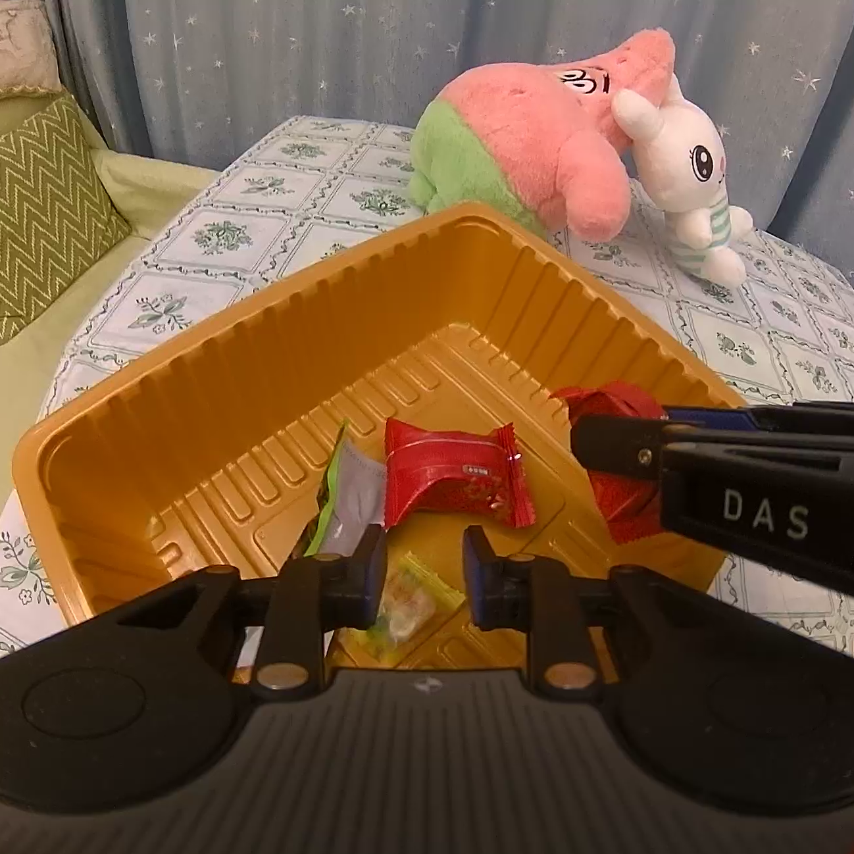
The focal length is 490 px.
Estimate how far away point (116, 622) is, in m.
0.07
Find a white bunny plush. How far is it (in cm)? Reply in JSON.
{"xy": [676, 143], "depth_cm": 29.0}
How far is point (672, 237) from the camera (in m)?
0.37
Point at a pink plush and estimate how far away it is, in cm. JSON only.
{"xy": [547, 129], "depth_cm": 27.6}
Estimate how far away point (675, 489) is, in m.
0.10
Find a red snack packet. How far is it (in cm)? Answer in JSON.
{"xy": [434, 470], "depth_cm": 19.8}
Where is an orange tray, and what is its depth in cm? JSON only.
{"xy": [193, 458], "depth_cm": 20.6}
